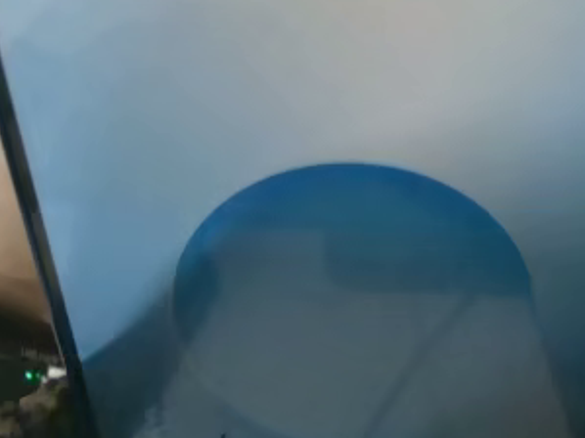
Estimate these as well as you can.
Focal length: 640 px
(1) Depth reading at the surface at x=484, y=192, in inches?
Solution: 2.6 inches
(2) Give the depth of the surface at x=75, y=176 relative to the camera. Measure in inches.
Solution: 2.9 inches
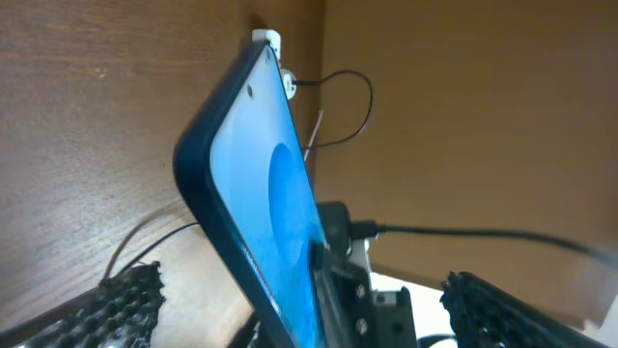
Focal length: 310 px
(3) Depth reading at the surface at x=530, y=30, in inches?
Solution: 26.8 inches
(4) Give the depth of the surface at x=515, y=104 relative to the camera. Measure in inches.
Solution: 28.7 inches
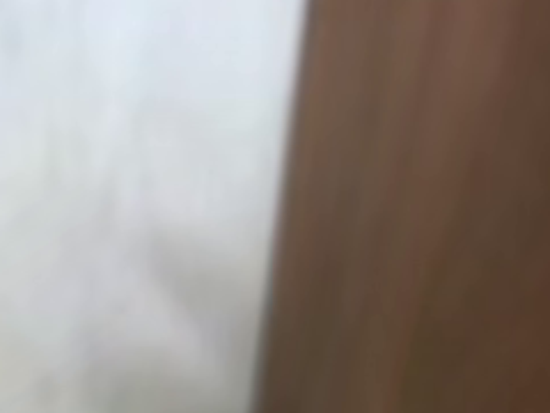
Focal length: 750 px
(5) Depth reading at the surface at x=285, y=368, in inches?
Solution: 21.9 inches
(6) Give the depth of the surface at x=152, y=228 relative to the camera. Measure in inches.
Solution: 18.7 inches
